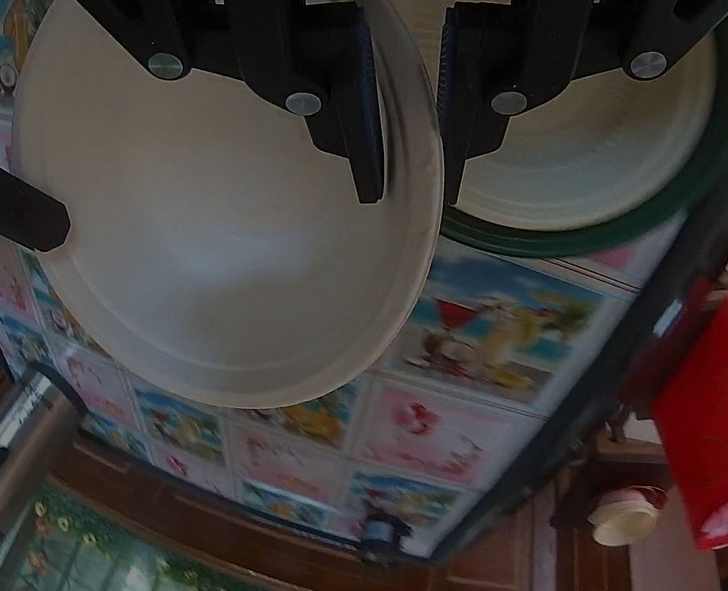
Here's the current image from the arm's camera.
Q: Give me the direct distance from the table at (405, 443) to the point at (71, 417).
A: 19.8 inches
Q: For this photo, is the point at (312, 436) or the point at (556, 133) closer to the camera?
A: the point at (556, 133)
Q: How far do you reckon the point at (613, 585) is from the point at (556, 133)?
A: 56.4 inches
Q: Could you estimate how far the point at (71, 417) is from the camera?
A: 22.1 inches
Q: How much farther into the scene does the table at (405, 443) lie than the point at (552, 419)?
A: 2.7 inches
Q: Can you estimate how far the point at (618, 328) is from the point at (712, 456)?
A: 13.4 inches
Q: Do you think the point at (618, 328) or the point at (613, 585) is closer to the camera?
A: the point at (618, 328)
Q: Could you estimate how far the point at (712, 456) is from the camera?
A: 16.5 inches
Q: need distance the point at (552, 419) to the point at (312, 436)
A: 9.5 inches
